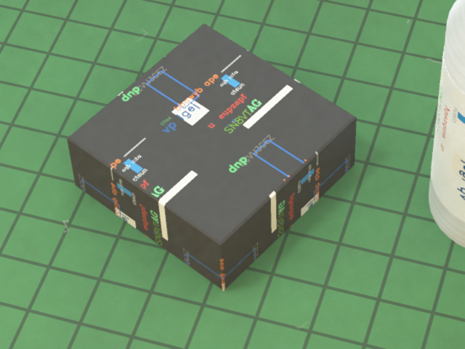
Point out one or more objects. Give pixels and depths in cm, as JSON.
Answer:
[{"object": "box", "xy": [213, 153], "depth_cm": 57.0}]

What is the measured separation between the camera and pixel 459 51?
1.673 feet

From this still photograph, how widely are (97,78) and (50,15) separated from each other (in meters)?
0.042

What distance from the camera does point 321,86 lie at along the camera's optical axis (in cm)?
62.8

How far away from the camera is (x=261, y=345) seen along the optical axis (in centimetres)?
55.3

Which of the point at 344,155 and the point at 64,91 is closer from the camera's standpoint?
the point at 344,155

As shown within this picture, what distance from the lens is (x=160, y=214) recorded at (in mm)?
563

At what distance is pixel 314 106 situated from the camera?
582mm

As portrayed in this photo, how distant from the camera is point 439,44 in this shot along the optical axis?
640mm

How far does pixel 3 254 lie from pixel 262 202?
102 mm

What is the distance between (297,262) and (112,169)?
76 mm

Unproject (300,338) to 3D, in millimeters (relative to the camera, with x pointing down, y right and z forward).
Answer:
(58, 24, 554)

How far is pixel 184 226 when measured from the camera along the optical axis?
556 millimetres

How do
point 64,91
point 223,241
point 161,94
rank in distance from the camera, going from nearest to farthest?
point 223,241 < point 161,94 < point 64,91

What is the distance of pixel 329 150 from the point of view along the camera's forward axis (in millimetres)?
576

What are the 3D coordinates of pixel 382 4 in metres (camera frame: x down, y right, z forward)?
(-0.071, 0.063, 0.655)

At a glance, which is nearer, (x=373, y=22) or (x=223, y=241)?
(x=223, y=241)

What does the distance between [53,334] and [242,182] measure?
0.284 feet
